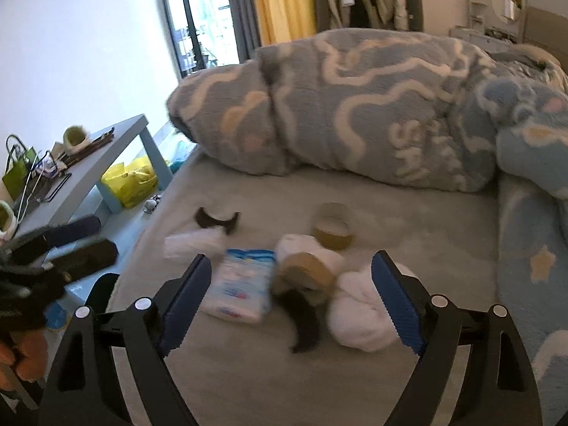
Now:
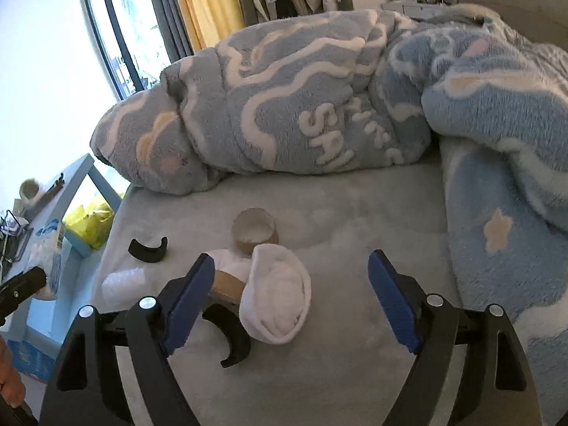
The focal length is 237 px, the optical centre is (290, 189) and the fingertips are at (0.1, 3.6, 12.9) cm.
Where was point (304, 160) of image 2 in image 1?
[386, 168]
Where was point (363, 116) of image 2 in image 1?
[441, 139]
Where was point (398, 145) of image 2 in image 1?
[465, 173]
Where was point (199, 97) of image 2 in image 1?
[294, 85]
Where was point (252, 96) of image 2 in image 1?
[347, 97]
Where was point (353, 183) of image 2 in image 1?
[423, 199]
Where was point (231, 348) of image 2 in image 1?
[298, 335]
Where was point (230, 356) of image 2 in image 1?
[298, 342]
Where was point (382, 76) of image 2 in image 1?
[464, 108]
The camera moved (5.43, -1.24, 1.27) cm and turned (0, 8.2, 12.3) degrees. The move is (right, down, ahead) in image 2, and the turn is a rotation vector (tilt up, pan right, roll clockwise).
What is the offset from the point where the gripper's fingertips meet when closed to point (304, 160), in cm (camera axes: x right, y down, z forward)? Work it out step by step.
In image 1: (386, 168)
Lens distortion: too large to triangulate
Estimated depth ≈ 28.2 cm
Right of the camera ≈ 1.7 cm
Down from the camera ≈ -3.6 cm
Offset = (right, down, depth) − fingertips = (1.7, -3.6, 28.2) − (0.1, 3.6, 12.9) = (1.6, -7.2, 15.3) cm
Would closing now pinch that exact spot? no
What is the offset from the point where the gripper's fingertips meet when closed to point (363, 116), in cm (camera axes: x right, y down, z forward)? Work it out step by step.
In image 1: (441, 139)
Lens distortion: too large to triangulate
Estimated depth ≈ 28.9 cm
Right of the camera ≈ 9.5 cm
Down from the camera ≈ -9.7 cm
Offset = (right, down, depth) − fingertips = (9.5, -9.7, 28.9) − (0.1, 3.6, 12.9) = (9.4, -13.3, 16.0) cm
Would closing now pinch that exact spot? no
